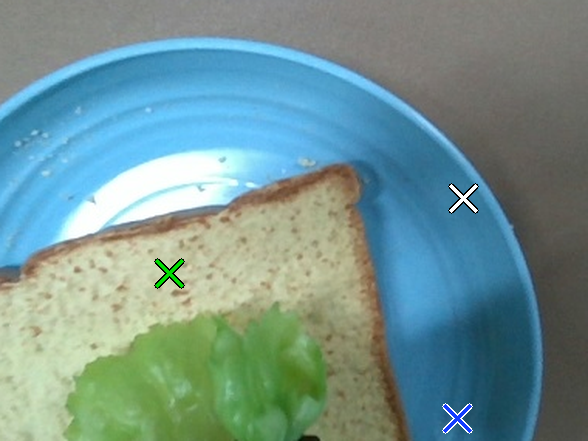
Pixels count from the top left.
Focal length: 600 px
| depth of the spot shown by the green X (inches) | 7.3 |
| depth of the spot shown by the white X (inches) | 7.0 |
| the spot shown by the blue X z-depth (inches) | 7.7 |
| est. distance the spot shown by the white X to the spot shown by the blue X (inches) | 3.0 |
